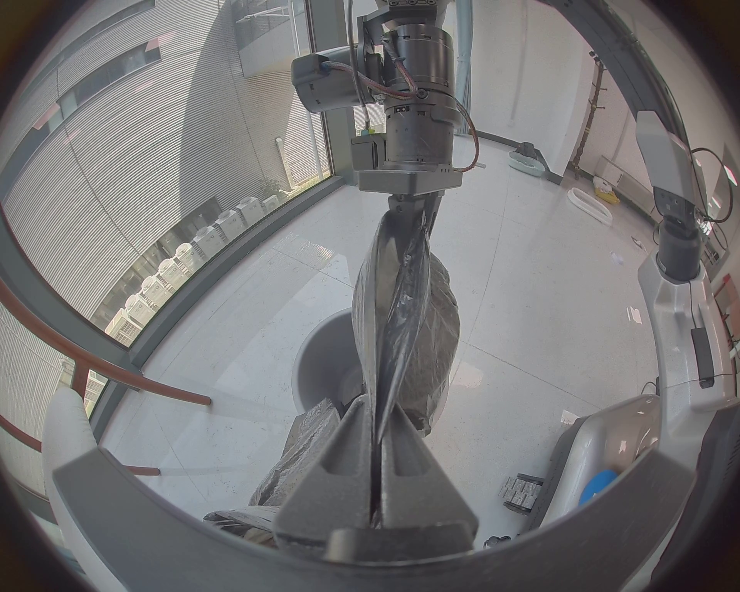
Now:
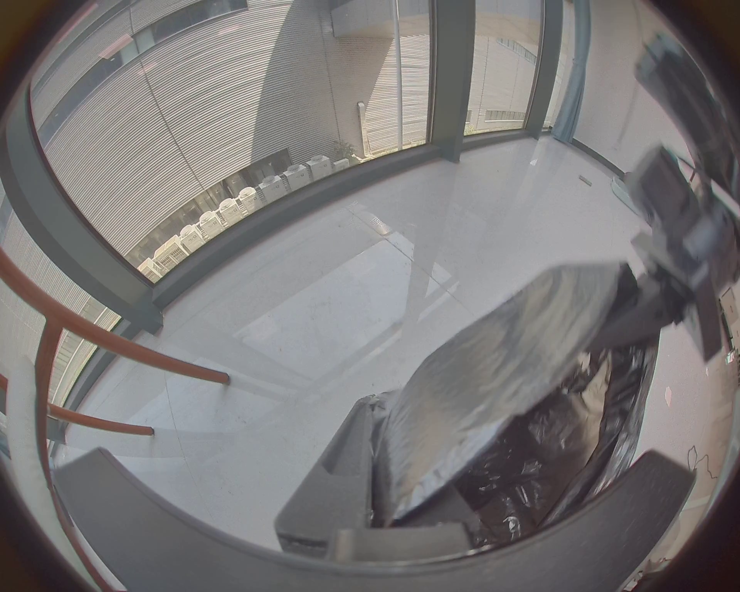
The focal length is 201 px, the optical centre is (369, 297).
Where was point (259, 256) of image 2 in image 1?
[211, 302]
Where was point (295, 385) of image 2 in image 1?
[262, 388]
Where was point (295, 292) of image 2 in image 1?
[247, 322]
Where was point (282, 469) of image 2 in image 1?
[269, 455]
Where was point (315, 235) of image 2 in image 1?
[253, 274]
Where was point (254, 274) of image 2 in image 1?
[211, 318]
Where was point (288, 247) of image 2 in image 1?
[233, 289]
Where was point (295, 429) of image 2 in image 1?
[270, 419]
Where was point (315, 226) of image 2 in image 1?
[251, 268]
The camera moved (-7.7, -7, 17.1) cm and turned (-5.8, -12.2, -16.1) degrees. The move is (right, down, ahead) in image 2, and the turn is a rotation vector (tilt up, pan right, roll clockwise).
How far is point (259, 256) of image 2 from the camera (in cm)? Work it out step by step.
Match in image 1: (211, 302)
Lens distortion: too large to triangulate
Depth ≈ 64.6 cm
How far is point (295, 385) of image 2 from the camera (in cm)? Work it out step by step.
Match in image 1: (262, 388)
Lens distortion: too large to triangulate
Depth ≈ 41.0 cm
